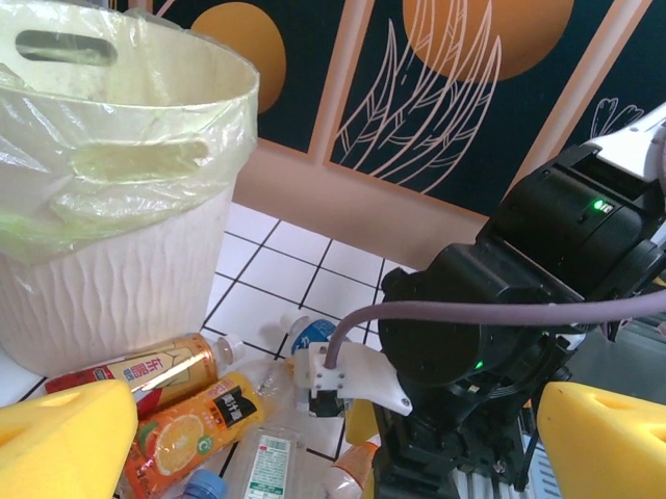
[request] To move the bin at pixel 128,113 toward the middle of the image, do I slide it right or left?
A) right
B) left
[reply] A
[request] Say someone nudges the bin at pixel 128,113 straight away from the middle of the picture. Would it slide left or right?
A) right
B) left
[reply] B
